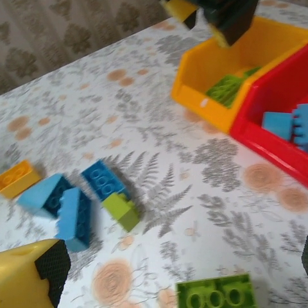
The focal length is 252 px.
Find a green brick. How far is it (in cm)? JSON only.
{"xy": [215, 295], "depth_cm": 20.5}
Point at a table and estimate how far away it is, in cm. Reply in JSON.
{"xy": [136, 128], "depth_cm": 38.6}
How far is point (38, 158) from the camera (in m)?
0.38
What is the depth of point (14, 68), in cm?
57.8
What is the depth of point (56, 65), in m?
0.62
